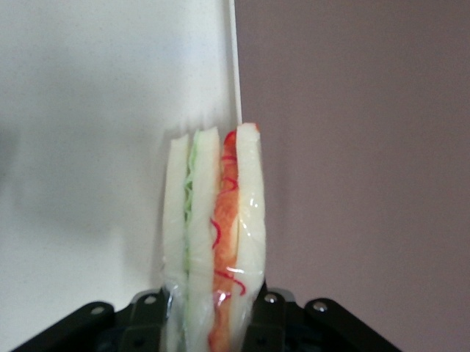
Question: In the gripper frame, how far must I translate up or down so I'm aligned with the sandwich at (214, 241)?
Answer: That's 31 millimeters up, gripper frame.

